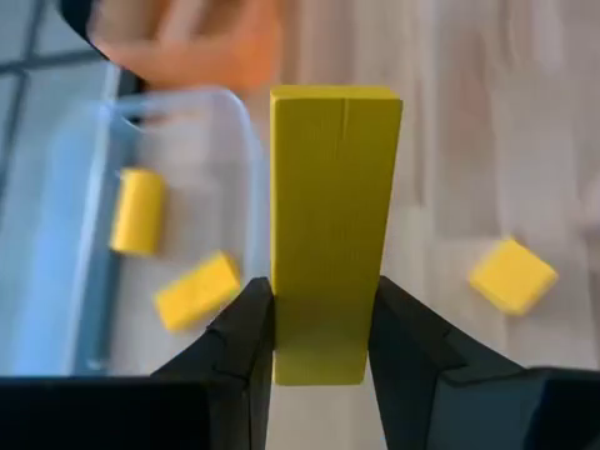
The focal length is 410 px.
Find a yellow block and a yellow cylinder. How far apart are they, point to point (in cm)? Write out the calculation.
Yellow block: pixel (334, 123), depth ≈ 7.6 cm
Yellow cylinder: pixel (143, 191), depth ≈ 30.1 cm
Gap across the image ≈ 11.4 cm
Depth gap = 30.1 - 7.6 = 22.5 cm
Distance = √(gap across the image² + depth gap²) = √(11.4² + 22.5²) = 25.2 cm
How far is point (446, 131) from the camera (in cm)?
27.1
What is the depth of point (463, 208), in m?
0.26
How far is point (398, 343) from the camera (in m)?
0.08
